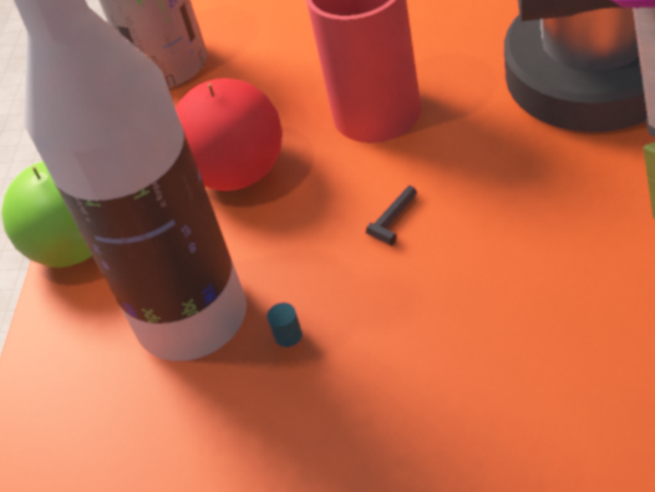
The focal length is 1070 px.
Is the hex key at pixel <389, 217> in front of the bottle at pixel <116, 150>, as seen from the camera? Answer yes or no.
no
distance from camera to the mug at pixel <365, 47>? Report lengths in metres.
It's 0.706 metres away.
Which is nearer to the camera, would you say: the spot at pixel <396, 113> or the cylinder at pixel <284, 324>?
The cylinder at pixel <284, 324> is nearer.
